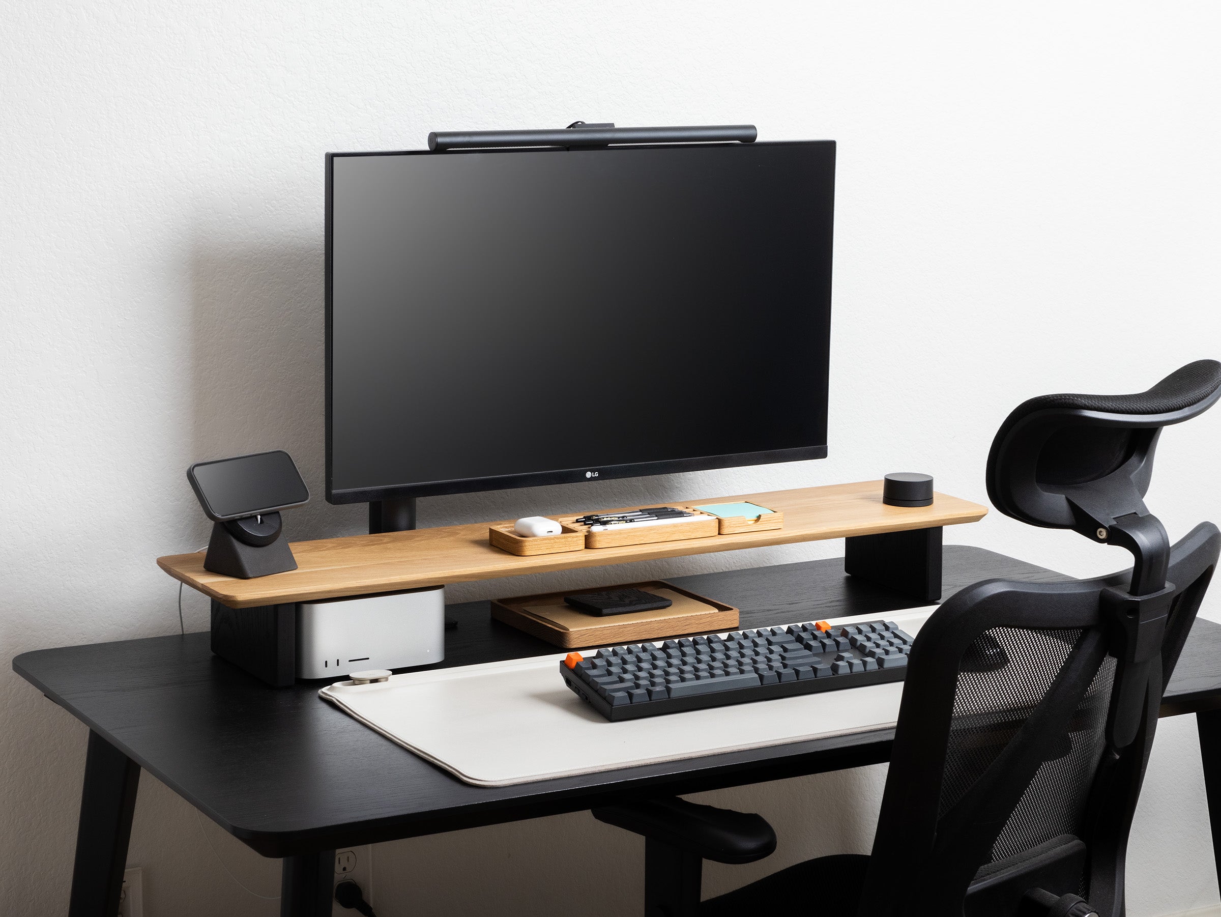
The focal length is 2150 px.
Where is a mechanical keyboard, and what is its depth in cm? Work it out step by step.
Position in the image: (735, 667)
Opposite edges: (567, 684), (908, 647)
Apparent size = sqrt((908 - 567)^2 + (684 - 647)^2) = 343 px
Physical size ≈ 36.8 cm
Distance from the camera = focal length * physical size / apparent size = 2150 * 36.8 / 343 = 230.7 cm
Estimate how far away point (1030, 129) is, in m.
3.00
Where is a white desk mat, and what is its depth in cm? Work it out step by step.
Position in the image: (573, 733)
Opposite edges: (324, 698), (895, 708)
Apparent size = sqrt((895 - 324)^2 + (708 - 698)^2) = 571 px
Physical size ≈ 58.9 cm
Distance from the camera = focal length * physical size / apparent size = 2150 * 58.9 / 571 = 221.8 cm
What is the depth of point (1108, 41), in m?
3.03
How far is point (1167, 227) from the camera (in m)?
3.13
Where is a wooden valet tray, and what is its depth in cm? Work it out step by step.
Position in the image: (614, 627)
Opposite edges: (495, 617), (736, 614)
Apparent size = sqrt((736 - 495)^2 + (617 - 614)^2) = 241 px
Physical size ≈ 28.4 cm
Distance from the camera = focal length * physical size / apparent size = 2150 * 28.4 / 241 = 253.4 cm
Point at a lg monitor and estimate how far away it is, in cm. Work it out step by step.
Position in the image: (572, 313)
Opposite edges: (326, 342), (828, 283)
Apparent size = sqrt((828 - 326)^2 + (342 - 283)^2) = 505 px
Physical size ≈ 59.9 cm
Distance from the camera = focal length * physical size / apparent size = 2150 * 59.9 / 505 = 255.0 cm
